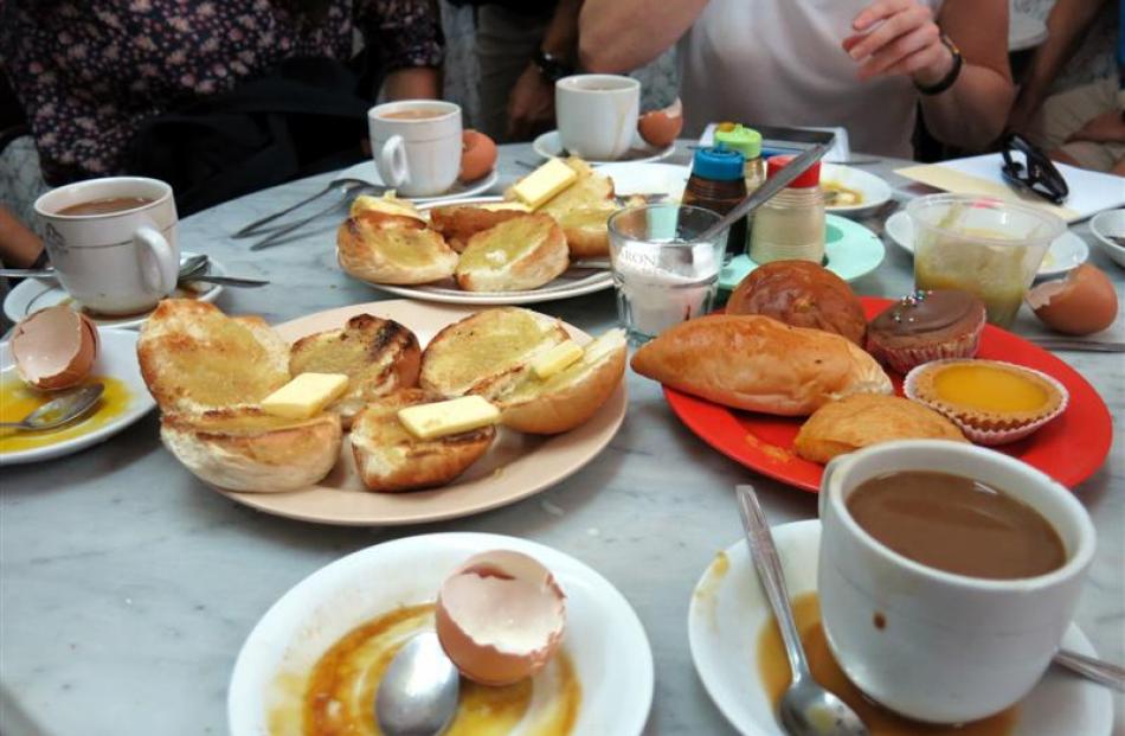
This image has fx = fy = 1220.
- the red tray size along longest axis (inches): 8.0
- the white coffee cup at <936, 606> measured width (inches): 3.9
- the bread roll at <760, 364> actual length (inches): 5.0
